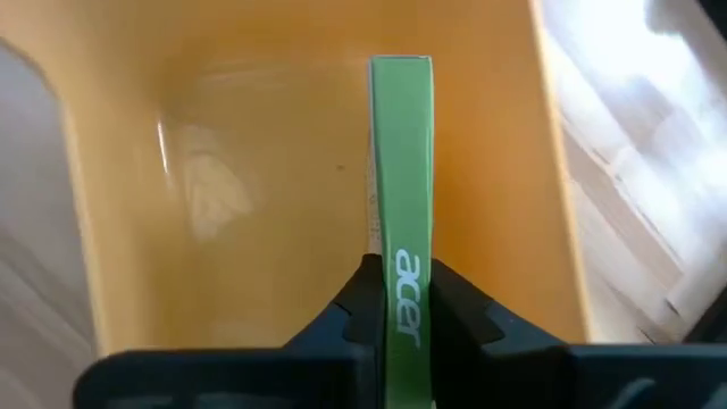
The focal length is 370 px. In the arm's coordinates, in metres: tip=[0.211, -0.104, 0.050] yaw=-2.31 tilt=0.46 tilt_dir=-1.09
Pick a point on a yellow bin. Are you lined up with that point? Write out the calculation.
Yellow bin: at (125, 227)
Going straight down, the gripper lands at: (369, 254)
Gap right in the picture ~ -0.091 m
Gap up in the picture ~ 0.012 m
Picture right, in the arm's axes = (cos(yaw), sin(yaw)) = (cos(-2.31), sin(-2.31)) = (-0.674, -0.739)
Picture up, in the arm's axes = (-sin(yaw), cos(yaw)) = (0.739, -0.674)
Move = gap right * picture right + gap up * picture up = -0.091 * (-0.674, -0.739) + 0.012 * (0.739, -0.674) = (0.070, 0.059) m
New position = tip + move = (0.211, -0.104) + (0.070, 0.059) = (0.281, -0.045) m
Distance to move = sqrt(0.070**2 + 0.059**2) = 0.092 m
Lined up (within 0.02 m)? 0.092 >= 0.02, so no
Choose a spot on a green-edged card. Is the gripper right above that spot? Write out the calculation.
Green-edged card: at (400, 159)
Going straight down, the gripper lands at: (369, 254)
Gap right in the picture ~ -0.011 m (measured parallel to the ground, though from here the point appears right of the landing spot)
Gap up in the picture ~ 0.025 m
Picture right, in the arm's axes = (cos(yaw), sin(yaw)) = (cos(-2.31), sin(-2.31)) = (-0.674, -0.739)
Picture up, in the arm's axes = (-sin(yaw), cos(yaw)) = (0.739, -0.674)
Move = gap right * picture right + gap up * picture up = -0.011 * (-0.674, -0.739) + 0.025 * (0.739, -0.674) = (0.026, -0.009) m
New position = tip + move = (0.211, -0.104) + (0.026, -0.009) = (0.237, -0.113) m
Distance to move = sqrt(0.026**2 + (-0.009)**2) = 0.028 m
Lined up (within 0.02 m)? 0.028 >= 0.02, so no
